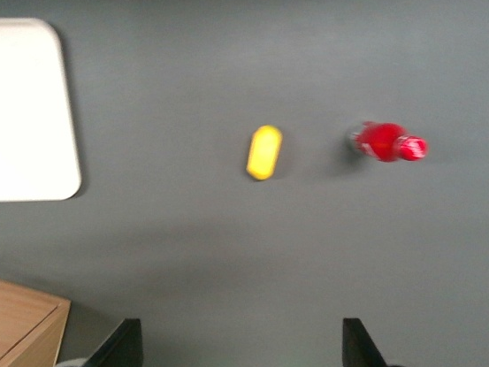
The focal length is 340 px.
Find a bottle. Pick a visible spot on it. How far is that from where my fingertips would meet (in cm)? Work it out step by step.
Where the fingertips would meet: at (238, 325), depth: about 15.5 cm
Bottle: at (385, 141), depth: about 42.0 cm
Ahead = object depth - fingertip depth = 42.0 - 15.5 = 26.5 cm
Right of the fingertips: about 16.6 cm
Down from the fingertips: about -13.5 cm
Distance = sqrt(ahead^2 + right^2 + down^2) = sqrt(26.5^2 + 16.6^2 + (-13.5)^2) = 34.1 cm
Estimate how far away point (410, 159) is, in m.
0.383
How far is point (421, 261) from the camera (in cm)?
60.9
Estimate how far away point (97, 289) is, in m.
0.599
